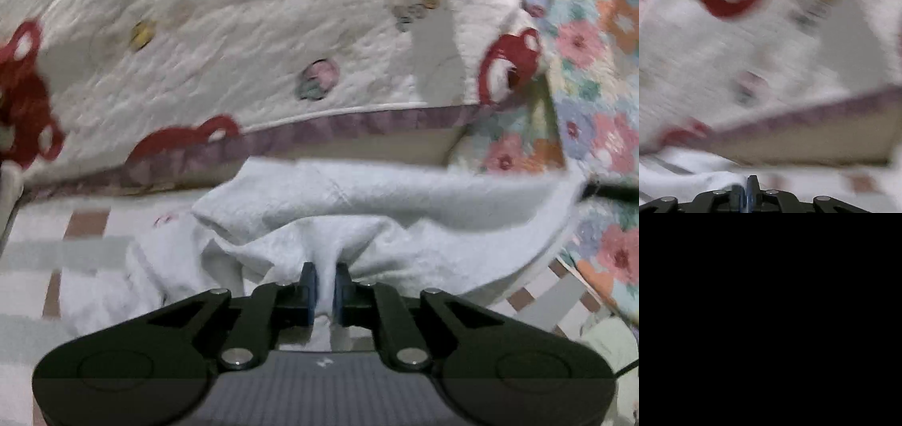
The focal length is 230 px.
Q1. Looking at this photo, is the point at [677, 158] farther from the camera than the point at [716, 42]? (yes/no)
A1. yes

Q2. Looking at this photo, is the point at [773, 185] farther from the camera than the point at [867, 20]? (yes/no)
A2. yes

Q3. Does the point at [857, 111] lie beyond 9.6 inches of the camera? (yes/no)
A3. yes

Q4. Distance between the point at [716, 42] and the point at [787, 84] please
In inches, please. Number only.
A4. 7.2

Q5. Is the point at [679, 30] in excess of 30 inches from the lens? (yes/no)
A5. no

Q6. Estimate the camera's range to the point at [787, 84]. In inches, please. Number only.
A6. 19.9

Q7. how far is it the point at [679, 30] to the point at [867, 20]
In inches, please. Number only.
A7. 16.6

